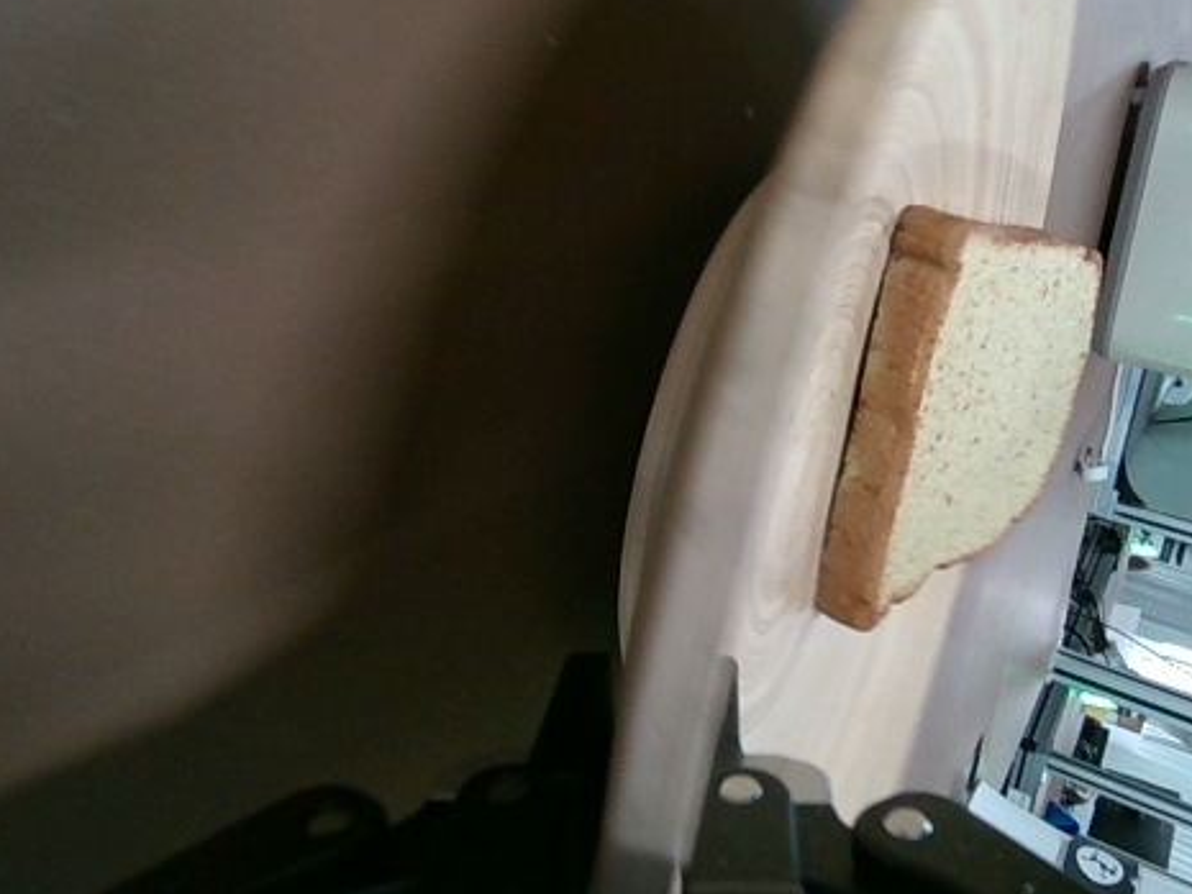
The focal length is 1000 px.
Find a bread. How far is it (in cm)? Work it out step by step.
Pixel: (983, 321)
Edge pixels: (926, 575), (1005, 228)
Size in pixels = sqrt((1005 - 926)**2 + (575 - 228)**2) = 356 px
Physical size ~ 8.5 cm
Distance = focal length * physical size / size in pixels = 1000 * 8.5 / 356 = 23.9 cm
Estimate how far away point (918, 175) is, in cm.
22.3
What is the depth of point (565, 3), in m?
0.151
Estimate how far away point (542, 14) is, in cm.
14.7
